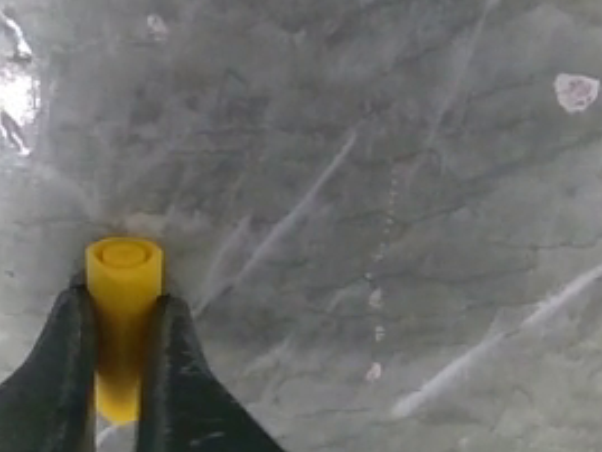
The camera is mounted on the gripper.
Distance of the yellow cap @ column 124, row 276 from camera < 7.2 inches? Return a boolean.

true

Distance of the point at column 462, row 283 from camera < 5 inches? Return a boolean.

false

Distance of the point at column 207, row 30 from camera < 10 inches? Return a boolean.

true

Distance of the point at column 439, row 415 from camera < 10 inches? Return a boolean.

true

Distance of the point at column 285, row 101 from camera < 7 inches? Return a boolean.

true

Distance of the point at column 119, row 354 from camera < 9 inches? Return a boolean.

true

